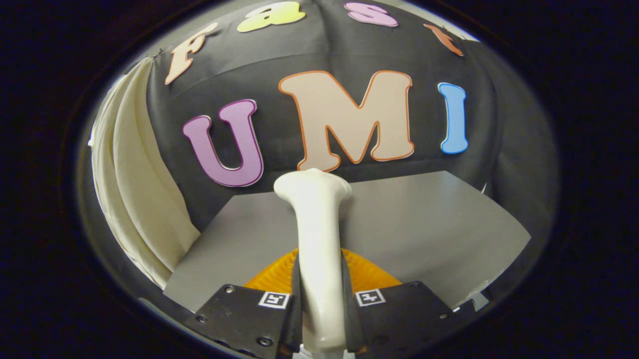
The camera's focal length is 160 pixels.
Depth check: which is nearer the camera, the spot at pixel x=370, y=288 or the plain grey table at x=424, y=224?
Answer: The spot at pixel x=370, y=288.
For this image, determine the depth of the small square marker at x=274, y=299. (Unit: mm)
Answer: Around 60 mm.
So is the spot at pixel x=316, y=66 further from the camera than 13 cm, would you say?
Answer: Yes.
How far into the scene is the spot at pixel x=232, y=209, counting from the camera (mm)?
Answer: Around 276 mm.
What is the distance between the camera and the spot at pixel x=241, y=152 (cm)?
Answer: Around 43.9 cm.
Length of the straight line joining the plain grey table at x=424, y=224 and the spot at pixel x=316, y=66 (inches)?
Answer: Around 18.0 in.
